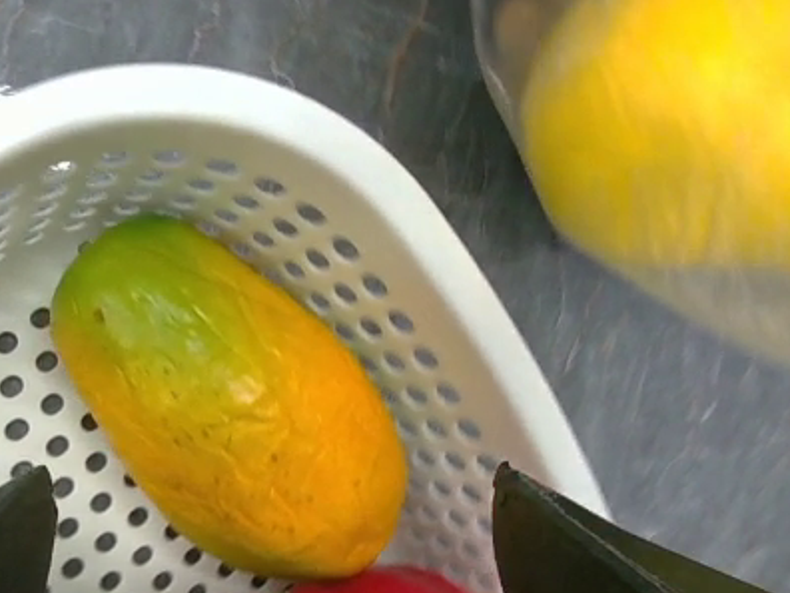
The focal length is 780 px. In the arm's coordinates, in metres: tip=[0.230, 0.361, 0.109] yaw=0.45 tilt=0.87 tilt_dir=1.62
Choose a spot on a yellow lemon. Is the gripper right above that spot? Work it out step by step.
Yellow lemon: pixel (709, 110)
Where the gripper would land: (212, 473)
Offset right in the image ≈ 0.080 m
Offset up in the image ≈ 0.074 m
Image right, in the arm's axes = (cos(yaw), sin(yaw)) = (cos(0.45), sin(0.45)) = (0.900, 0.435)
Image up, in the arm's axes = (-sin(yaw), cos(yaw)) = (-0.435, 0.900)
Move = offset right × image right + offset up × image up = 0.080 × (0.900, 0.435) + 0.074 × (-0.435, 0.900) = (0.040, 0.101) m
Goal = tip + move = (0.230, 0.361) + (0.040, 0.101) = (0.270, 0.462) m
Distance to move = √(0.040² + 0.101²) = 0.109 m
Lined up (within 0.02 m)? 0.109 ≥ 0.02, so no
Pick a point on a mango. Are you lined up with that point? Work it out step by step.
Mango: pixel (242, 416)
Where the gripper would land: (212, 473)
Offset right in the image ≈ 0.007 m
Offset up in the image ≈ 0.012 m
Image right, in the arm's axes = (cos(yaw), sin(yaw)) = (cos(0.45), sin(0.45)) = (0.900, 0.435)
Image up, in the arm's axes = (-sin(yaw), cos(yaw)) = (-0.435, 0.900)
Move = offset right × image right + offset up × image up = 0.007 × (0.900, 0.435) + 0.012 × (-0.435, 0.900) = (0.001, 0.014) m
Goal = tip + move = (0.230, 0.361) + (0.001, 0.014) = (0.231, 0.375) m
Distance to move = √(0.001² + 0.014²) = 0.014 m
Lined up (within 0.02 m)? 0.014 < 0.02, so yes
